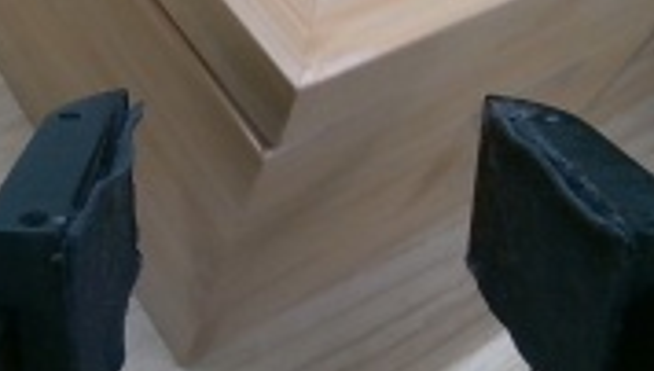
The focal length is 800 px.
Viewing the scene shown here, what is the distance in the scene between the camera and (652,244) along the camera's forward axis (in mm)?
74

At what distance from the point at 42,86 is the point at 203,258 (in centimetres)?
5.9

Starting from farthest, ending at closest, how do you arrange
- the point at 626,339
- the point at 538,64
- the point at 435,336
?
1. the point at 435,336
2. the point at 538,64
3. the point at 626,339

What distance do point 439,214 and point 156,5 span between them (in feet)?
0.329

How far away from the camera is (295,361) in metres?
0.163

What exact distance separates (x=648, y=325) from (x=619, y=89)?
13.3 centimetres

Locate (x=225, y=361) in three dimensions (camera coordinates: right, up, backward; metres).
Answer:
(-0.020, -0.035, -0.159)

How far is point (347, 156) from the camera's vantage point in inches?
4.47

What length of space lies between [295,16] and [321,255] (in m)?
0.066

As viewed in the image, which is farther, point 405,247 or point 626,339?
point 405,247

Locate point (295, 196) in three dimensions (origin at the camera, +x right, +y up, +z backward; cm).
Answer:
(-0.5, -0.2, -11.4)

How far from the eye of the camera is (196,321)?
13.8 cm

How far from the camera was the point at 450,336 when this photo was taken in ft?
0.578

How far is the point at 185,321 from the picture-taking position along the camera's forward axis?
14.2cm

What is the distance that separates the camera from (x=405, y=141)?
126 millimetres

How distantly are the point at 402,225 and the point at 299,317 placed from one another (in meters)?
0.029

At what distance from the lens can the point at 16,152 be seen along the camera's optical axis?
0.168 m

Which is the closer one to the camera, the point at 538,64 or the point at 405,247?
the point at 538,64

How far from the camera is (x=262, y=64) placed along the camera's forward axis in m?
0.088

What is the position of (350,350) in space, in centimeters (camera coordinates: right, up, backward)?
(0.4, -3.4, -16.8)

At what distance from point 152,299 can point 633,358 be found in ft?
0.316

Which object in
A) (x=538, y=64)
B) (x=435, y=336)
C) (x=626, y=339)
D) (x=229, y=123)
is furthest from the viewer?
(x=435, y=336)
